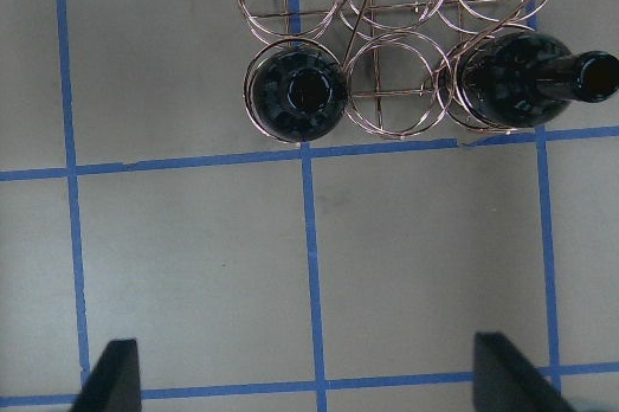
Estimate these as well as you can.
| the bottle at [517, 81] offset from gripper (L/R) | right: 169 millimeters |
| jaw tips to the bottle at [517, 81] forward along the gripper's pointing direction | 236 millimeters |
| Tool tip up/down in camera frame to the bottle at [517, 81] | up |
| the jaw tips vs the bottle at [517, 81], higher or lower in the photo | lower |
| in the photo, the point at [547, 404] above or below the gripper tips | below |
